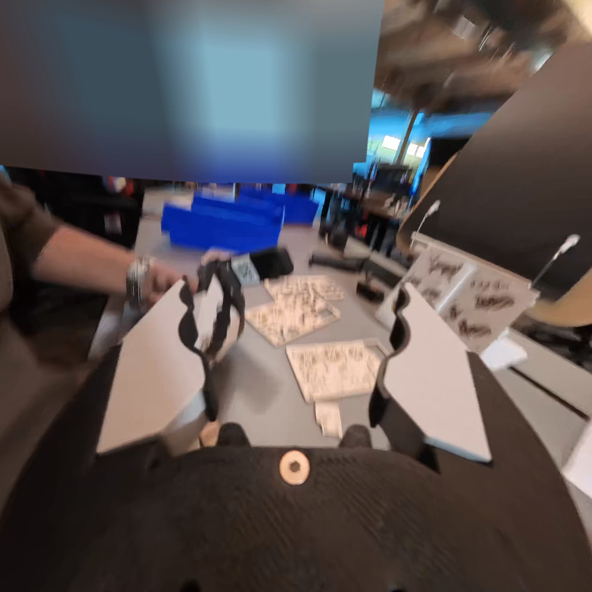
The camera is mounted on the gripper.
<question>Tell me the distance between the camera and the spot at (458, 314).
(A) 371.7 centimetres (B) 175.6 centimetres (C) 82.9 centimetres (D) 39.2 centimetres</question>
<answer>(D) 39.2 centimetres</answer>
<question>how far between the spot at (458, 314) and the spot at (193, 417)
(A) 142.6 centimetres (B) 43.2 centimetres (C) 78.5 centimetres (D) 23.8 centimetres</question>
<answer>(B) 43.2 centimetres</answer>
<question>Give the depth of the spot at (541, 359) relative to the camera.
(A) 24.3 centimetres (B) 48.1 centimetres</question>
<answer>(B) 48.1 centimetres</answer>
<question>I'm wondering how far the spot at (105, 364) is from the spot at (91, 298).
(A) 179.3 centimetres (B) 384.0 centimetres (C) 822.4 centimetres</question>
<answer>(A) 179.3 centimetres</answer>
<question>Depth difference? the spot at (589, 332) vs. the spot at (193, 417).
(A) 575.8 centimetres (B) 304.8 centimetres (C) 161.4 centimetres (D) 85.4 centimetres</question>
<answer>(C) 161.4 centimetres</answer>
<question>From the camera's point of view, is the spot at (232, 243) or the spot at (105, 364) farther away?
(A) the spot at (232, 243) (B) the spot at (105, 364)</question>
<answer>(A) the spot at (232, 243)</answer>
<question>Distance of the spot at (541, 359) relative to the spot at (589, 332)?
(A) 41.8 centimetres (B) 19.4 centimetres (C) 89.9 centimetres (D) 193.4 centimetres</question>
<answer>(D) 193.4 centimetres</answer>
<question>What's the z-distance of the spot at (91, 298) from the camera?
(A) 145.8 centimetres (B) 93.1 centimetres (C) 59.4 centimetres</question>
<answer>(A) 145.8 centimetres</answer>
